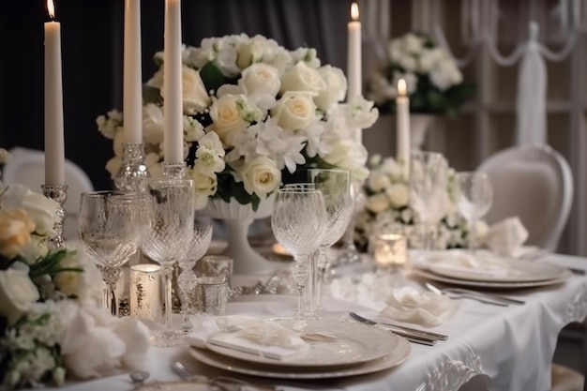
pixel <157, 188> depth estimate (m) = 1.74
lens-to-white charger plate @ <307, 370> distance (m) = 1.63
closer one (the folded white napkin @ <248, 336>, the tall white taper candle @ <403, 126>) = folded white napkin
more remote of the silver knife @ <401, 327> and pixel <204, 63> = pixel <204, 63>
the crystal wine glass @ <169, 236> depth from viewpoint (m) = 1.75
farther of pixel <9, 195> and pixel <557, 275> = pixel <557, 275>
